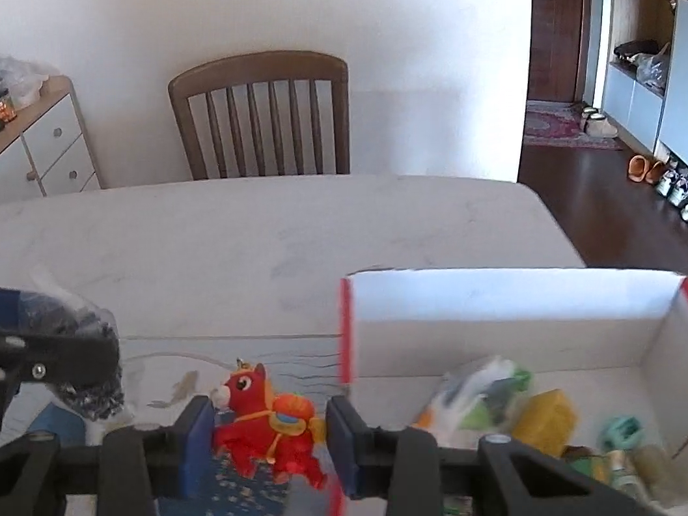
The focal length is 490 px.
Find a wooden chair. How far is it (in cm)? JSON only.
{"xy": [263, 116], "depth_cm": 120.8}
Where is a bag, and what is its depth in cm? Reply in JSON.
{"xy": [88, 400], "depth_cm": 16.1}
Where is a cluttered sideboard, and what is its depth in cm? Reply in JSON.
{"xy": [23, 149], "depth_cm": 100.7}
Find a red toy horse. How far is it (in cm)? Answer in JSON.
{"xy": [263, 426], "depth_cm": 13.5}
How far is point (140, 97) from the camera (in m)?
1.24
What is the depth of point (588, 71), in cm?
229.3
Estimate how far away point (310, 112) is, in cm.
118.1
